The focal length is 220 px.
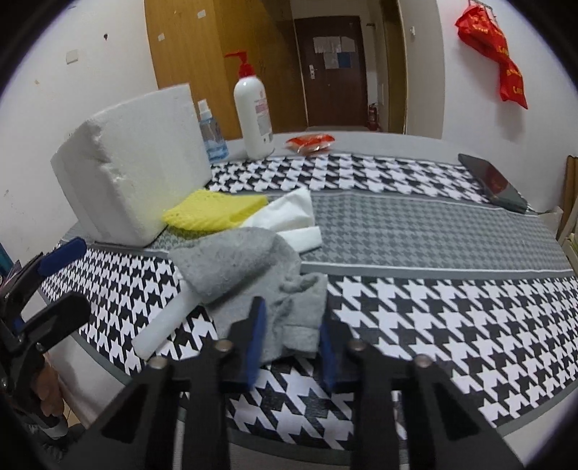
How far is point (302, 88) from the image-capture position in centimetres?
290.5

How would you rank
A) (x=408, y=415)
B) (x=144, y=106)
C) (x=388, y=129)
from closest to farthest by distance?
1. (x=408, y=415)
2. (x=144, y=106)
3. (x=388, y=129)

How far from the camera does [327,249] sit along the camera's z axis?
0.570 feet

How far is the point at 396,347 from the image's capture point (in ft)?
0.350

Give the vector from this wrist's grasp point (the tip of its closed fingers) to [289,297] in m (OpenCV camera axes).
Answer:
(-0.001, -0.008, -0.008)

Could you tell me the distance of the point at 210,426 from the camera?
4.2 cm

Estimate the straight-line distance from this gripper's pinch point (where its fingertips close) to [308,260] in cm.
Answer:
4.8

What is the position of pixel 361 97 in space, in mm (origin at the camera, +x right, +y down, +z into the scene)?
(1142, -2357, 2810)

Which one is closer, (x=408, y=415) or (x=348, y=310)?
(x=408, y=415)

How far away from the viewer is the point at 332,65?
254.1cm

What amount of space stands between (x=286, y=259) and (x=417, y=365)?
4.33 inches

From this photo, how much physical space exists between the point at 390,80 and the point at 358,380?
278.0 cm

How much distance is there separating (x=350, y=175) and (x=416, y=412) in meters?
0.259

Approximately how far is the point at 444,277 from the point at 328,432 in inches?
5.13

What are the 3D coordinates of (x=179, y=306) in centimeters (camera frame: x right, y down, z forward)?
(-7.6, 4.2, 13.6)

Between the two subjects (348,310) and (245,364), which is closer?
(245,364)

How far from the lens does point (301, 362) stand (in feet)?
0.364

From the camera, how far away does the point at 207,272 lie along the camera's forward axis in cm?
12.7

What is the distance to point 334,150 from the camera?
0.335 m

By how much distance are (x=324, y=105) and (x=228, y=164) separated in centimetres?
351.7

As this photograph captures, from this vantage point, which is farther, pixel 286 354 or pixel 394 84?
pixel 394 84

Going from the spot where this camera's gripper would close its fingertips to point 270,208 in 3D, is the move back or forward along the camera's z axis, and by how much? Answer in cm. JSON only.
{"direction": "forward", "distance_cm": 5.0}

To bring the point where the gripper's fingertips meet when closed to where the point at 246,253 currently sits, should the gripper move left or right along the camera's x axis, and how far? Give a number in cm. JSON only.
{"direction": "left", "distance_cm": 2.9}

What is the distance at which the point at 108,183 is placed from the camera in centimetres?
15.3

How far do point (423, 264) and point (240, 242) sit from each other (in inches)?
5.35

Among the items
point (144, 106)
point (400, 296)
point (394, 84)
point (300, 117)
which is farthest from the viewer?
point (300, 117)

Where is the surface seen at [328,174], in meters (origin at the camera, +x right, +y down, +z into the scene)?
(0.050, -0.093, 0.273)
